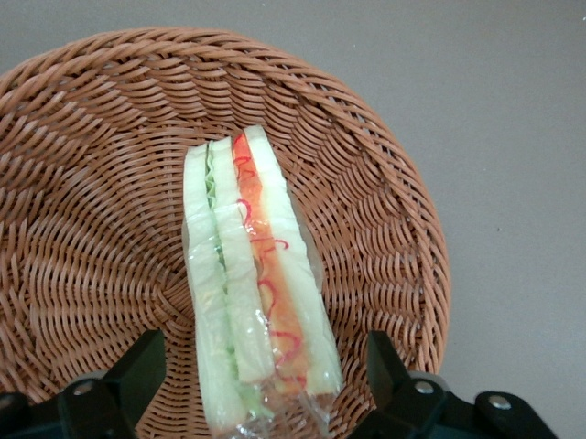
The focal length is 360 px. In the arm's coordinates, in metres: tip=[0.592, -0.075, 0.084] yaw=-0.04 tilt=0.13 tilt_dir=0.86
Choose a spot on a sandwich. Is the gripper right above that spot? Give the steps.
Sandwich: at (252, 274)
Where the gripper would land: (269, 337)
Offset right in the picture: about -0.006 m
Offset up in the picture: about 0.034 m
Picture right, in the arm's axes = (cos(yaw), sin(yaw)) = (cos(-0.04), sin(-0.04)) = (0.999, -0.040)
Picture up, in the arm's axes = (-sin(yaw), cos(yaw)) = (0.040, 0.999)
Move = offset right * picture right + offset up * picture up = -0.006 * (0.999, -0.040) + 0.034 * (0.040, 0.999) = (-0.005, 0.034) m
Goal = tip + move = (0.592, -0.075) + (-0.005, 0.034) = (0.587, -0.041) m
Distance to move = sqrt((-0.005)^2 + 0.034^2) = 0.034 m
Lined up (within 0.02 m)? 0.034 >= 0.02, so no
